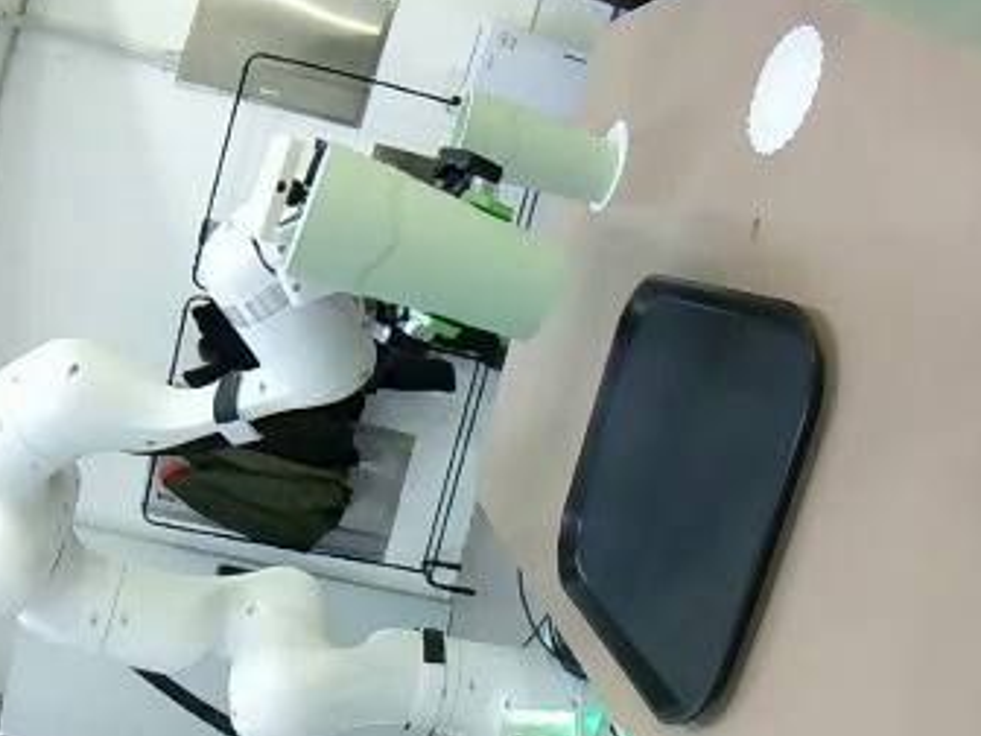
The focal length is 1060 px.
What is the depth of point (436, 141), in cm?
421.3
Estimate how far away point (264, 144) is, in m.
4.11
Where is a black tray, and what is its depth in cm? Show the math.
Pixel: (710, 398)
Edge pixels: (628, 677), (741, 293)
Size in the image = √((741 − 628)² + (677 − 293)²) = 400 px
Actual size ≈ 26.6 cm
Distance = focal length × actual size ÷ size in the image = 1060 × 26.6 ÷ 400 = 70.5 cm
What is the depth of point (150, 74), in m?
3.96
